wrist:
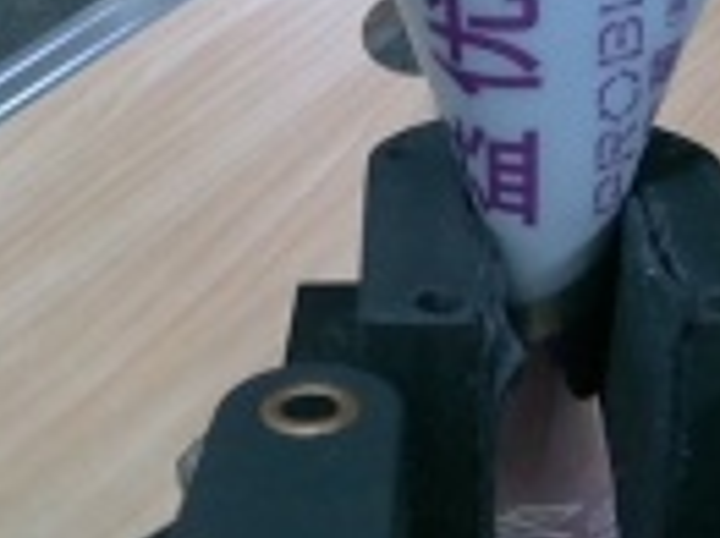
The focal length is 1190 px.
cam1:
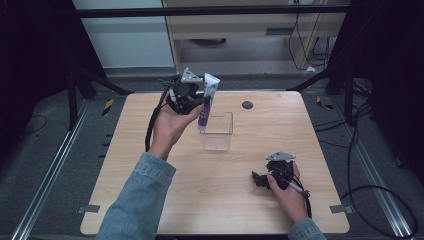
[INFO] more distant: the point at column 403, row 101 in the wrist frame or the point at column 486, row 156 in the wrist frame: point at column 403, row 101 in the wrist frame
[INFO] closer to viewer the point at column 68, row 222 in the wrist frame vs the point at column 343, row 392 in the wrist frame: point at column 343, row 392 in the wrist frame
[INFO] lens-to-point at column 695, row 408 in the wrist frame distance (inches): 3.1
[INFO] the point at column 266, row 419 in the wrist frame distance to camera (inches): 2.8
